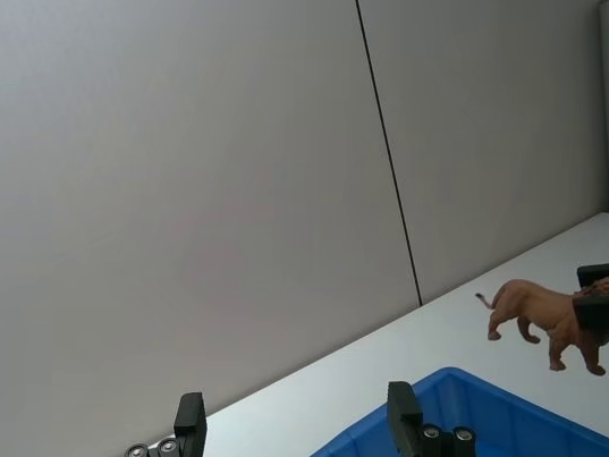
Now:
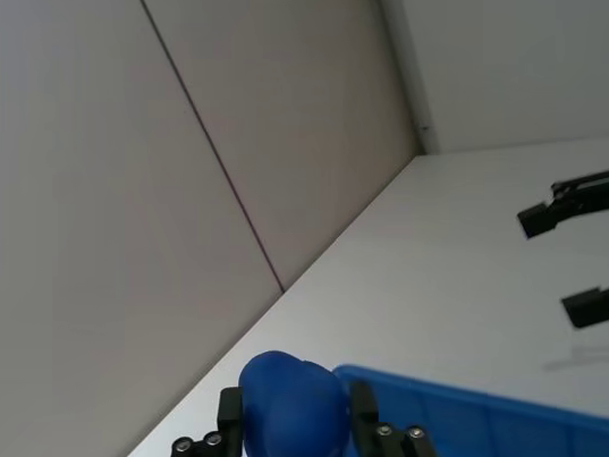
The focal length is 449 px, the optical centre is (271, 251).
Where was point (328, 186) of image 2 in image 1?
[492, 220]
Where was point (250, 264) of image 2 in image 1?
[396, 271]
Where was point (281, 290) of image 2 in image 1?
[419, 303]
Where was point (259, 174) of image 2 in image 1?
[426, 194]
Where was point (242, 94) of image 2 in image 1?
[428, 122]
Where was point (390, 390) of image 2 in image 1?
[487, 397]
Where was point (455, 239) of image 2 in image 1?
out of view
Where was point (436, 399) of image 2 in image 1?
[526, 415]
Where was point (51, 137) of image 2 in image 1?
[268, 132]
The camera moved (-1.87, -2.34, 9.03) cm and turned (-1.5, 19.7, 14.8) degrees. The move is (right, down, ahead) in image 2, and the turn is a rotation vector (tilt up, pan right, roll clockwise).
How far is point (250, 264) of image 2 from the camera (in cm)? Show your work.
Same point in image 1: (396, 271)
Lens distortion: small
With the camera's turn undone = (396, 271) rotated by (1.5, -19.7, -14.8) degrees = (240, 247)
Shift in y = 247 − 264 = -17 px
Pixels from centre = 247 − 251 = -4 px
Depth = (focal length × move down − pixels from centre × move ahead) ÷ shift = (449 × (-2.34) − (-4) × 9.03) ÷ (-17) = (-1050.66 − (-36.12)) ÷ (-17) = -1014.54 ÷ (-17) = 59.7 cm
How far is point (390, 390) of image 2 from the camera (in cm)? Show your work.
Same point in image 1: (487, 397)
Lens distortion: small
With the camera's turn undone = (487, 397) rotated by (1.5, -19.7, -14.8) degrees = (343, 335)
Shift in y = 335 − 390 = -55 px
Pixels from centre = 335 − 251 = 84 px
Depth = (focal length × move down − pixels from centre × move ahead) ÷ shift = (449 × (-2.34) − 84 × 9.03) ÷ (-55) = (-1050.66 − 758.52) ÷ (-55) = -1809.18 ÷ (-55) = 32.9 cm
